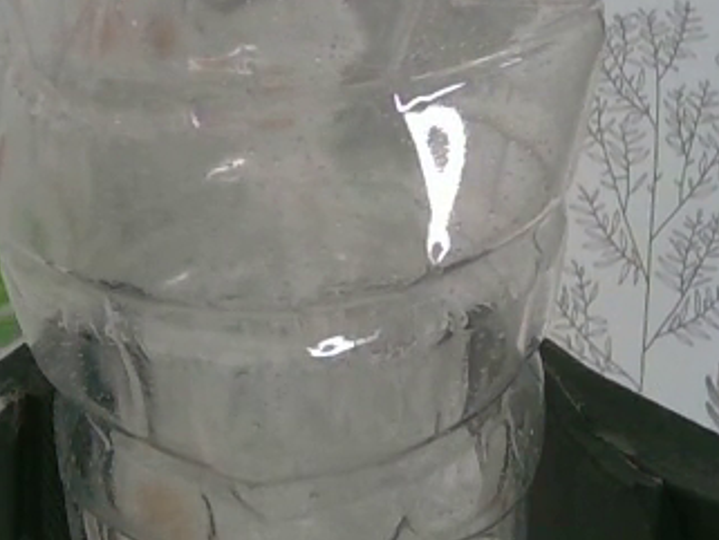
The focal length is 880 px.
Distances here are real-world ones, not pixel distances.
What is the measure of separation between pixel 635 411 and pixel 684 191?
265 mm

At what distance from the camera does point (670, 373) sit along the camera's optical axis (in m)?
0.336

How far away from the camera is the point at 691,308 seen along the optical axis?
13.34 inches

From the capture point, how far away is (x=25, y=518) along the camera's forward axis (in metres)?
0.101

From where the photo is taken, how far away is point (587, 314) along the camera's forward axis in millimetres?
348

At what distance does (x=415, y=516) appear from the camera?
0.425 feet

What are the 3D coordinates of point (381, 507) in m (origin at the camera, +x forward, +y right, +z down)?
(0.129, 0.003, 0.034)

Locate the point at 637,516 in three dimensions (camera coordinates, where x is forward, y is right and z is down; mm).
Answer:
(80, 24, 21)

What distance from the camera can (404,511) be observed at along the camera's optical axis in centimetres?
12.9

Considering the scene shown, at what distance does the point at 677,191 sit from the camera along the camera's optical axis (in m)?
0.350

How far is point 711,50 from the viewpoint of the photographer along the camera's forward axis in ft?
1.174

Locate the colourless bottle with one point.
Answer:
[278, 184]
